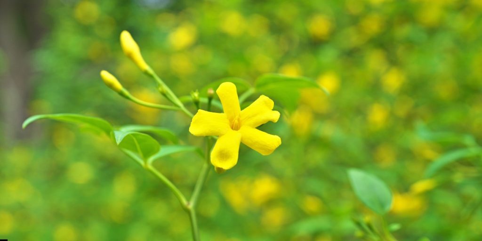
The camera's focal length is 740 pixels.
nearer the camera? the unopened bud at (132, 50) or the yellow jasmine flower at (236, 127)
the yellow jasmine flower
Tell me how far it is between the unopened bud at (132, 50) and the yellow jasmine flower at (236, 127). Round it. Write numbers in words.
seven centimetres
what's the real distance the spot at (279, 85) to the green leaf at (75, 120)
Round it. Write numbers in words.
seven centimetres
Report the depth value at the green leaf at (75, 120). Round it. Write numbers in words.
twenty-four centimetres
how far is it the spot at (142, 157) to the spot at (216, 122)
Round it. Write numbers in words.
four centimetres
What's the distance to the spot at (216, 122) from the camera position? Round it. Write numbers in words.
twenty-two centimetres
